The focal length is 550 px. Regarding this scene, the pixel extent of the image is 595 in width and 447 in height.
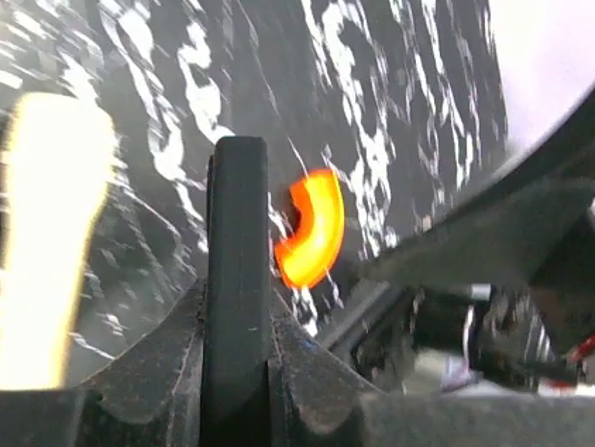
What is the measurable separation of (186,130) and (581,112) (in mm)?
212

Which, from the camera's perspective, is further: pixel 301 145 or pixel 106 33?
pixel 301 145

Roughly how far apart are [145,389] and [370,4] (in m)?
0.438

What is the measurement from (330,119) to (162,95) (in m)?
0.154

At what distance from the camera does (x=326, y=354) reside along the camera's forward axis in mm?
96

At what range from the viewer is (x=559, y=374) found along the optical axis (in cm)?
42.1

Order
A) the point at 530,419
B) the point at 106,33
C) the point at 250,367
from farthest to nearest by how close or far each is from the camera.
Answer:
the point at 106,33 > the point at 250,367 > the point at 530,419

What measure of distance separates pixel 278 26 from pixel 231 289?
0.316 m

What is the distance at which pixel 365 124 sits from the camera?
1.526 ft

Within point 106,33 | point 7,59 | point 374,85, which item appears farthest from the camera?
point 374,85

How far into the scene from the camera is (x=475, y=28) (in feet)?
1.934

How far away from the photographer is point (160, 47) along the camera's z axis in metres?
0.315

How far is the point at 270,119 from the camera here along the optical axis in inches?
15.12

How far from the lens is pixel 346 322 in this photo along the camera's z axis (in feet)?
1.539

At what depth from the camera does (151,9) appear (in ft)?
1.014

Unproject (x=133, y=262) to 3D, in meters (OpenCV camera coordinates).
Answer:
(-0.095, 0.023, 0.313)

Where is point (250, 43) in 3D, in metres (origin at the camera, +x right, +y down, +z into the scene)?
(-0.032, -0.120, 0.366)

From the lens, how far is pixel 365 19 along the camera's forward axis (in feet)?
1.488

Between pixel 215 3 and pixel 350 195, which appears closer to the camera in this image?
pixel 215 3

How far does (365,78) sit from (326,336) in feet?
0.697

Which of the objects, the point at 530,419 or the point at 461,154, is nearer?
the point at 530,419

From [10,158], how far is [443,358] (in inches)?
17.39

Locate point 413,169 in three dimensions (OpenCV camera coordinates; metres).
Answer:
(0.106, -0.049, 0.525)
